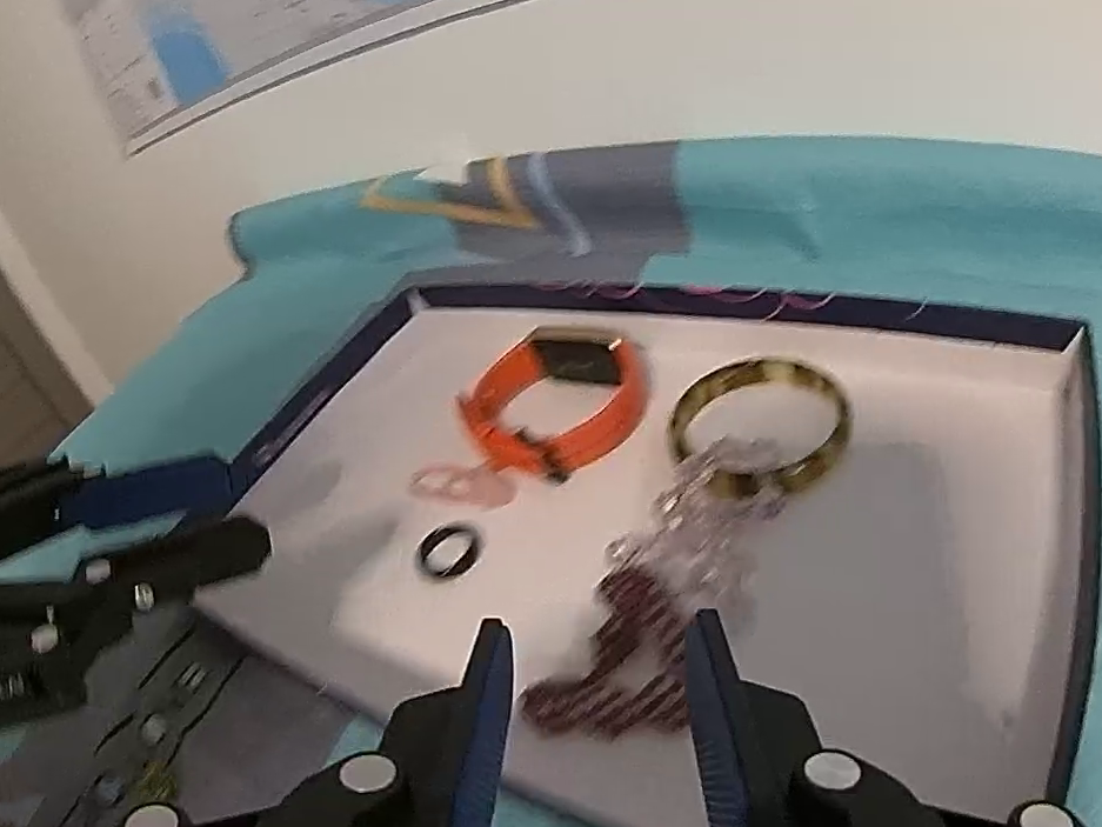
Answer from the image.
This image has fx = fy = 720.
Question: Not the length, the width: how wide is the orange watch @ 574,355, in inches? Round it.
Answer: 3 inches.

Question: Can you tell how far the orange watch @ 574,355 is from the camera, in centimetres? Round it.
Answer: 28 centimetres.

